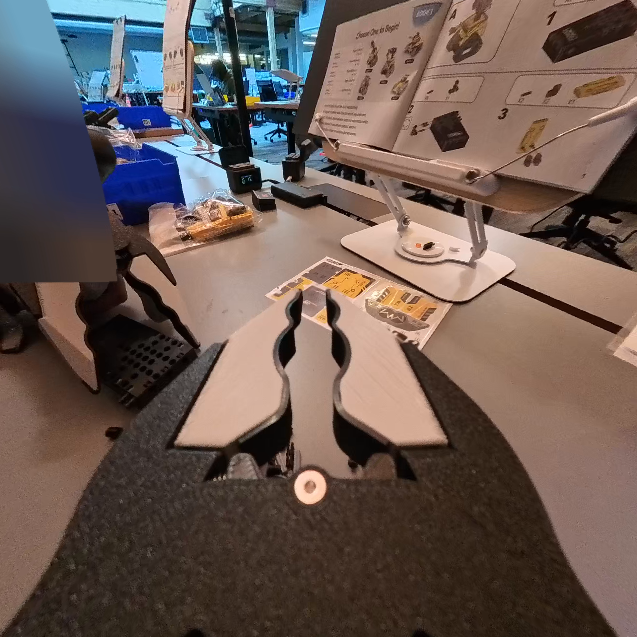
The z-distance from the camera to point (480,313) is 12.2 inches.
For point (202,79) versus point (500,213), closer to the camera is point (500,213).
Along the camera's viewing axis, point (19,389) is 9.2 inches out.
